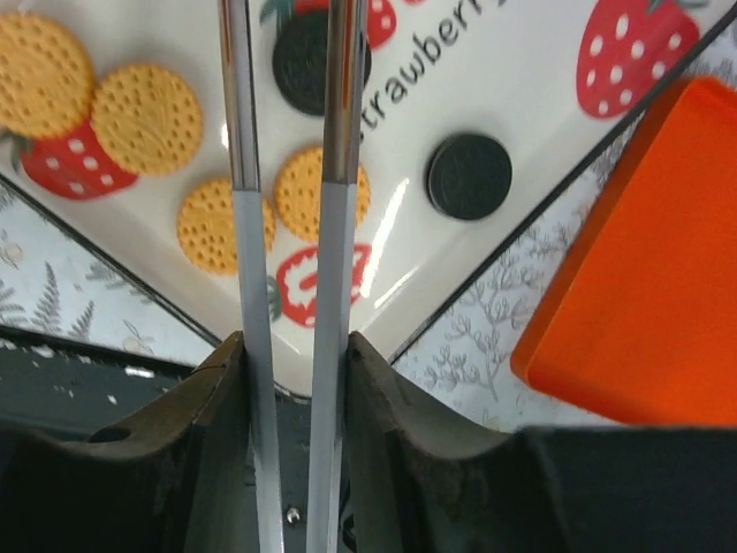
1. Suppose the left side of the image were blacked out. Would the golden cookie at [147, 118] be hidden?
yes
2. If the gripper is at the image centre, which way, left or right, must it move in the image to get away from the golden cookie?
right
